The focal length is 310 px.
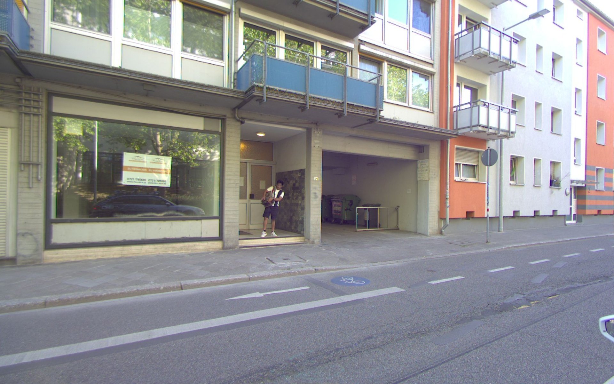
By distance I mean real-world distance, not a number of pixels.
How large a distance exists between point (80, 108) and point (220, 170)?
318 cm

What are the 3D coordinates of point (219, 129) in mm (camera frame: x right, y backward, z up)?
(-2316, -8142, 1605)

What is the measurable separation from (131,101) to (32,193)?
265cm

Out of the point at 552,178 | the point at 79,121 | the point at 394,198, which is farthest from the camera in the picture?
the point at 552,178

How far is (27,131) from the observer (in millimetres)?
6153

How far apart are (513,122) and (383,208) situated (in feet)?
24.1

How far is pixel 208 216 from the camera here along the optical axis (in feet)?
26.6

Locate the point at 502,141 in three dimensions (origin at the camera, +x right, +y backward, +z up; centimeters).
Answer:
(881, -1438, 232)

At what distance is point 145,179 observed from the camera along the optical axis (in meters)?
7.31

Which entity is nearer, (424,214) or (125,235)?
(125,235)

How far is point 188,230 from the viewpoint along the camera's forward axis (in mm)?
7817

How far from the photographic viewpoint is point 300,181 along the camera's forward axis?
9.82m

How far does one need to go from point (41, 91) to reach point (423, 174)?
11.5m

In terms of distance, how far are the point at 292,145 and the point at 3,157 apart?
6.89 meters

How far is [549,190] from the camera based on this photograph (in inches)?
658

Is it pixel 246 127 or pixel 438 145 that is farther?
pixel 438 145

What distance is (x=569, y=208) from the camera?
18910 millimetres

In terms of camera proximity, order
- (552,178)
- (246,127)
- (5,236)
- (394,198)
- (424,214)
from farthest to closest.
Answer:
(552,178) > (394,198) > (424,214) > (246,127) > (5,236)

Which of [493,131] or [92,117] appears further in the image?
[493,131]

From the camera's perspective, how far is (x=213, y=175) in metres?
8.67

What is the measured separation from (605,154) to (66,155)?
29.2 metres

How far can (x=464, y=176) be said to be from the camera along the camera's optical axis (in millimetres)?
13557

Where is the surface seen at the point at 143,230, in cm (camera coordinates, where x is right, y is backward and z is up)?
(-386, -732, -80)
